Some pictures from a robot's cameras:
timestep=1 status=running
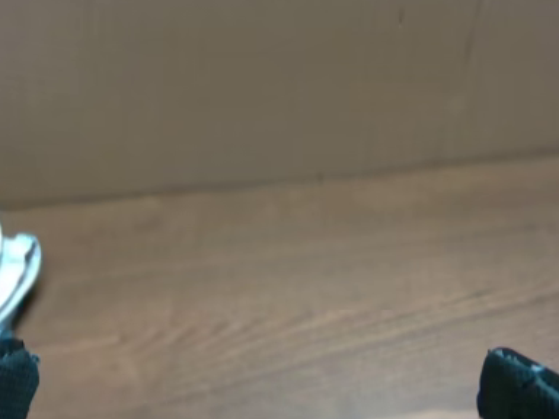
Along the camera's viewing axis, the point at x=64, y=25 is 501 millimeters out.
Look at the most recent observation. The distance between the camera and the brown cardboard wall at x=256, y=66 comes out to 567 millimeters.
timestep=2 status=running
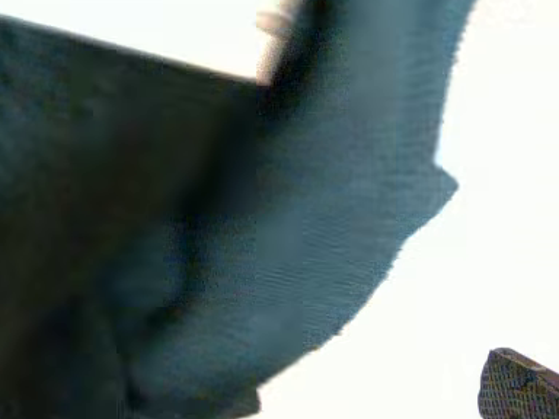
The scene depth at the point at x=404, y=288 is 191 millimeters.
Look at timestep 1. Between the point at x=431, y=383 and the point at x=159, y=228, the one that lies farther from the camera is the point at x=159, y=228.
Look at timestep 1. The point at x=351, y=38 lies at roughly 566 millimeters from the camera.
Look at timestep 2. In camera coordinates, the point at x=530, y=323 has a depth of 198 millimeters.
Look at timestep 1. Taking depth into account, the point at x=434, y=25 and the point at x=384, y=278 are 312 millimeters apart.
